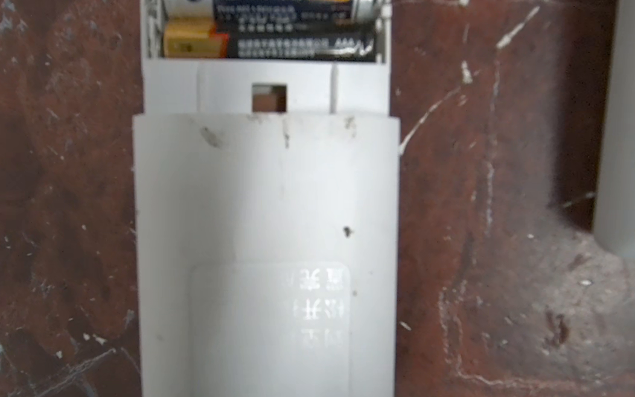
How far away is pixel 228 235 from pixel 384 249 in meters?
0.031

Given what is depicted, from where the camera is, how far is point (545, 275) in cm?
10.2

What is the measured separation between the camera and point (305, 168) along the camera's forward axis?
0.079 m

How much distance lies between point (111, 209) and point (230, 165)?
2.63 inches

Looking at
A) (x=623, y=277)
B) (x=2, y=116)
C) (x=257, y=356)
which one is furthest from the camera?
(x=2, y=116)

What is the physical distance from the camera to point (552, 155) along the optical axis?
97 millimetres

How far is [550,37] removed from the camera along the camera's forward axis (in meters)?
0.094

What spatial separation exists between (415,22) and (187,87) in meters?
0.054

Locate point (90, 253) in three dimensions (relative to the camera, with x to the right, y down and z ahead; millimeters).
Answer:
(-75, 17, 126)

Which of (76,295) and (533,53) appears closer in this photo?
(533,53)

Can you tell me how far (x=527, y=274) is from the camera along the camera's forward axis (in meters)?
0.103

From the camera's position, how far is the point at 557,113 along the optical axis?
0.315ft

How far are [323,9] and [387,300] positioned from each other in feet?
0.186

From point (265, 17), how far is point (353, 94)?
0.024 meters

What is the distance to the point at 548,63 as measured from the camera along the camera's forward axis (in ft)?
0.311

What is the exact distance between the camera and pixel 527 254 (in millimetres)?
102

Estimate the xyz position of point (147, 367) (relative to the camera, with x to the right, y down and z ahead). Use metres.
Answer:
(-0.035, 0.032, 0.078)

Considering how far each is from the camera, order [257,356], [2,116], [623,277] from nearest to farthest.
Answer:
[257,356], [623,277], [2,116]

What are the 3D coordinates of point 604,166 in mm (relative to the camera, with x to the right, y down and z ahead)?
(57, -6, 89)

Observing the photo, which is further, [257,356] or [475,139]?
[475,139]

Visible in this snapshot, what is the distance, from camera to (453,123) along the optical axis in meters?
0.100

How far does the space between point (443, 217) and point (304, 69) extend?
0.049m

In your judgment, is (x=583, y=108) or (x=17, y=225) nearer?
(x=583, y=108)
